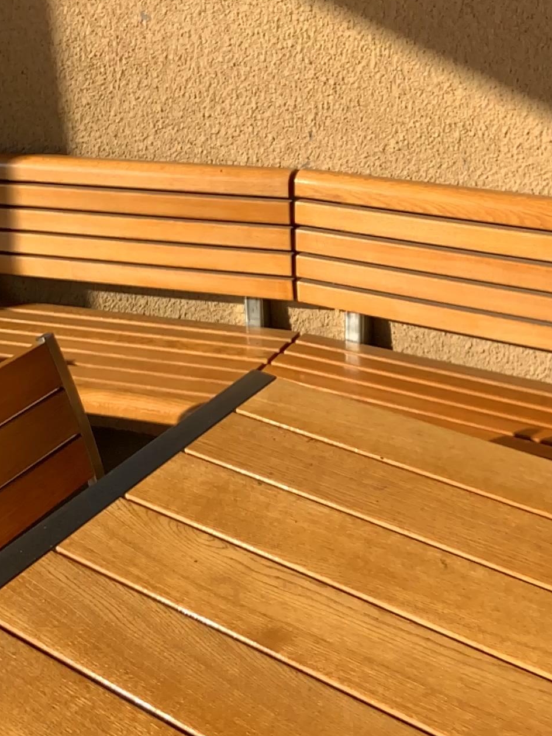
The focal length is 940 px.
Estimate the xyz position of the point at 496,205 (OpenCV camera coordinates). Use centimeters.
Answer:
(44, -32, 184)

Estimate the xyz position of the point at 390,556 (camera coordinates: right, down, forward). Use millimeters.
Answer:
(130, 212, 1065)

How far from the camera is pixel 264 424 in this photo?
131 cm

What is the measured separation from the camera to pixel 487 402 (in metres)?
1.88

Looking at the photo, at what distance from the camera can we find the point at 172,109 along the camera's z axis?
7.14 feet

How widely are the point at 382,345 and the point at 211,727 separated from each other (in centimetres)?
142

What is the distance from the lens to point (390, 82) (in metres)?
1.90

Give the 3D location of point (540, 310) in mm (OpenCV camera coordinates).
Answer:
(534, -115, 1867)

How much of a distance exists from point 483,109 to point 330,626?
121 cm

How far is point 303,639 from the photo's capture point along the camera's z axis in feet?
3.17

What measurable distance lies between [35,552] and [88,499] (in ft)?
0.29

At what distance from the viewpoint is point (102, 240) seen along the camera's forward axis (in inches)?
90.9

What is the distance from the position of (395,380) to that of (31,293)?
1058 millimetres

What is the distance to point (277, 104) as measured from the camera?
2.05m

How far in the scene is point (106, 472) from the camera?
4.18 feet

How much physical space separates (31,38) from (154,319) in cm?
73

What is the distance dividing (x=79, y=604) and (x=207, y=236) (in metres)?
1.29

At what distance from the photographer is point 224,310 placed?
2.35 meters
